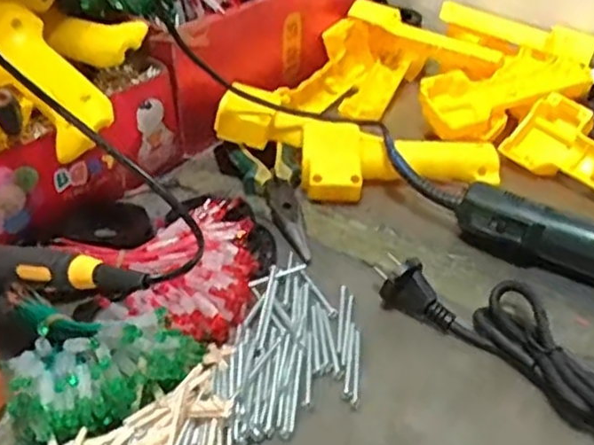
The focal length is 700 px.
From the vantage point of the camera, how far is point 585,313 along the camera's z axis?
447mm

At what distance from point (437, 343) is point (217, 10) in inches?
13.10

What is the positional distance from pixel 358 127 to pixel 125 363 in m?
0.28

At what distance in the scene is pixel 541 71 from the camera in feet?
2.07

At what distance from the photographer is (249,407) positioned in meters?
0.38

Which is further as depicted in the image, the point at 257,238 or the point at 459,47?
the point at 459,47

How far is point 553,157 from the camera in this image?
0.59 meters

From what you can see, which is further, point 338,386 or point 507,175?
point 507,175

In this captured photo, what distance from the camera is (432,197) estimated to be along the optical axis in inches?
20.30

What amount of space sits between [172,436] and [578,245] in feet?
0.95

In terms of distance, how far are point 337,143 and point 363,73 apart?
0.644 feet

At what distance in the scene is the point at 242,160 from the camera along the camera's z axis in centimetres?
57.4

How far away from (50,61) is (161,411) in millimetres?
263

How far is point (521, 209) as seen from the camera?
48.0cm

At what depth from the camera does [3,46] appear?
491 millimetres

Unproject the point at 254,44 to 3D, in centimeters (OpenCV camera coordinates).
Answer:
(-3.8, -16.0, 62.7)

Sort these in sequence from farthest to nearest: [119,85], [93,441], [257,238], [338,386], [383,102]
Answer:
1. [383,102]
2. [119,85]
3. [257,238]
4. [338,386]
5. [93,441]

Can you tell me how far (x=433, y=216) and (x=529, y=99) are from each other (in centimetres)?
15.5

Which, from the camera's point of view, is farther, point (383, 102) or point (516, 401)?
point (383, 102)

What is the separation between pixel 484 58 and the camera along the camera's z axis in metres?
0.68

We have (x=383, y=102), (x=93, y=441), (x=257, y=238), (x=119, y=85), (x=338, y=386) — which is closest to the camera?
(x=93, y=441)

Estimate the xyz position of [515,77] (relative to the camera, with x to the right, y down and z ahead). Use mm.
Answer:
(199, -132, 624)

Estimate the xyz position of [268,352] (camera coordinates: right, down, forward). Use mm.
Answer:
(-17, 77, 413)
